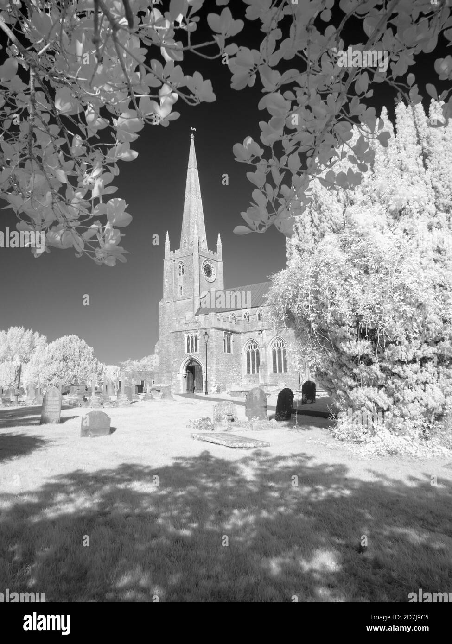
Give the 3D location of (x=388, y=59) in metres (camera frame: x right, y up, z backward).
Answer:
(1.07, 1.73, -2.22)

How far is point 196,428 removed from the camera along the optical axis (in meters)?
12.8

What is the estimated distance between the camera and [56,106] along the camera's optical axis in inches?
79.7

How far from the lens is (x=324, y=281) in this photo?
874 centimetres

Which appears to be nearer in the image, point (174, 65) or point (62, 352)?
point (174, 65)

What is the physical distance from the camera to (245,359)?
3853cm

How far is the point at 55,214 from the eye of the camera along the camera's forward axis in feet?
7.44

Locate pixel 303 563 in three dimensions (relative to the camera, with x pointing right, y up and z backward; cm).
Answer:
(82, -253, -354)

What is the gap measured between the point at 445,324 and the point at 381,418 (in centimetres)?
277

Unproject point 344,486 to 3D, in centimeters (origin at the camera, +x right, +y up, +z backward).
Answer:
(209, -290, -594)

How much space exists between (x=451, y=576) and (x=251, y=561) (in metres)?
1.95

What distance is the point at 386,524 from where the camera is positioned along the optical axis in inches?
176

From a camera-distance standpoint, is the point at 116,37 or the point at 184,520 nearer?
the point at 116,37

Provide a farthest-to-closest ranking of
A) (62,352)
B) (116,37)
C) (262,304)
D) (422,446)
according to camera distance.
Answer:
(62,352), (262,304), (422,446), (116,37)

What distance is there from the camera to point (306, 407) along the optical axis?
1758 cm

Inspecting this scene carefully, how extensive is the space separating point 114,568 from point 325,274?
7.53 metres

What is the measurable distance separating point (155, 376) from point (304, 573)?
40713 mm

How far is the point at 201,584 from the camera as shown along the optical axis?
3.14m

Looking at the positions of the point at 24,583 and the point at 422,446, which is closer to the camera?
the point at 24,583

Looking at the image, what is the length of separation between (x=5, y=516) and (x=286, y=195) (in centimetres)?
543

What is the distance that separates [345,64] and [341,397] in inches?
352

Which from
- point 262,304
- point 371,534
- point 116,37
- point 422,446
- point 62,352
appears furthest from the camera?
point 62,352

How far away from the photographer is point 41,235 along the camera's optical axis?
2.36m
